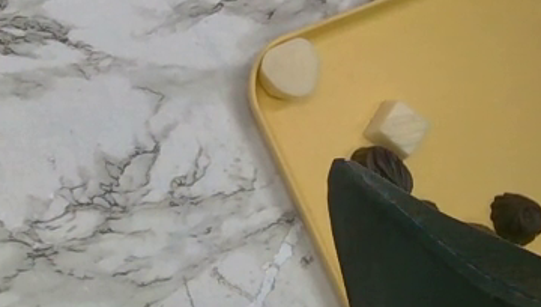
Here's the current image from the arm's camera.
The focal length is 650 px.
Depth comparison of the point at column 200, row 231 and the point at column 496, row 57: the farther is the point at column 496, row 57.
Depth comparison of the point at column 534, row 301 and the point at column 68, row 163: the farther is the point at column 68, row 163.
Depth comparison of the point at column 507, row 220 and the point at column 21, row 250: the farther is the point at column 507, row 220.
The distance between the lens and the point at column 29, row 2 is thirty-three centimetres.
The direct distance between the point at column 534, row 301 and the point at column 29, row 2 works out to thirty-two centimetres.
